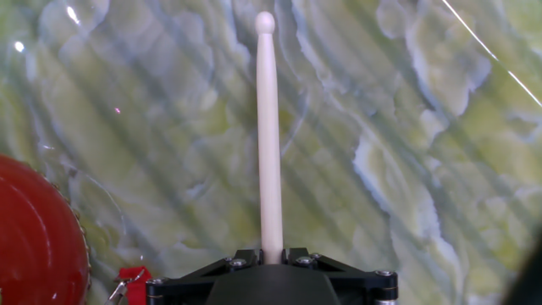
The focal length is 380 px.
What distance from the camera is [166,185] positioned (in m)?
0.293

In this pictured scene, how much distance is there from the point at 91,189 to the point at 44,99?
7.8 cm

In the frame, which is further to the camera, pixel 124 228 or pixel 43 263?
pixel 124 228

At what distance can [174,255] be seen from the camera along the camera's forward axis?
292 millimetres

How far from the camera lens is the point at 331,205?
0.292 meters

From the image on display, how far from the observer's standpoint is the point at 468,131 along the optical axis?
0.292 metres

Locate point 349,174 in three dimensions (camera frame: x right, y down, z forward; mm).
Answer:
(57, 12, 292)

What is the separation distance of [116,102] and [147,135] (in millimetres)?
35

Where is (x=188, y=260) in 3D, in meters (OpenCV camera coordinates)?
(-0.065, 0.078, 0.292)

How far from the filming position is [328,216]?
11.48 inches

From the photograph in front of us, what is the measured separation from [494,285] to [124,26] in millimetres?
345

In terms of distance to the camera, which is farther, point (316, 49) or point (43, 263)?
point (316, 49)

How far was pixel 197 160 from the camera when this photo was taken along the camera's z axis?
11.55 inches

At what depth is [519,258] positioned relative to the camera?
290 millimetres

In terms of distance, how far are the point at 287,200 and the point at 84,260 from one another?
14.7 cm

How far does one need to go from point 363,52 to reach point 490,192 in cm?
14.4

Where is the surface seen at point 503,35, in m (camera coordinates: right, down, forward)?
(0.175, -0.094, 0.293)

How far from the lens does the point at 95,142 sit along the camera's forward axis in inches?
11.58

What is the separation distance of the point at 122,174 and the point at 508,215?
0.295 meters

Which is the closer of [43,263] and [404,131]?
[43,263]

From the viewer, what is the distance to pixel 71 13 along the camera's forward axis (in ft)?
0.972
